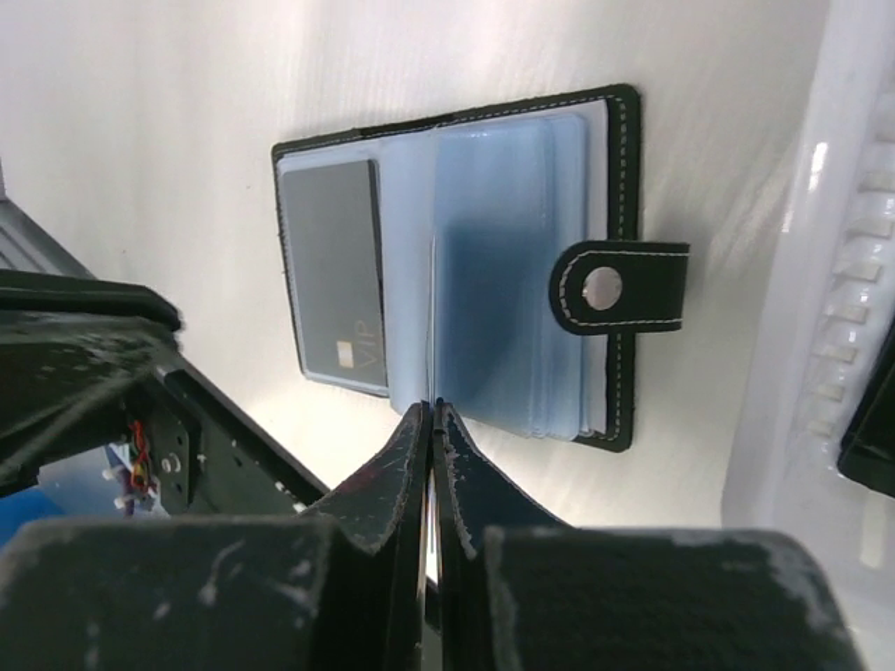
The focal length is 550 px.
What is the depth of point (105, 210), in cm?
36.5
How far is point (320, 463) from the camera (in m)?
0.273
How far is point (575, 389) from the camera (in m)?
0.162
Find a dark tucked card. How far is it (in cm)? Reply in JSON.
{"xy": [330, 208], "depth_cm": 21.4}
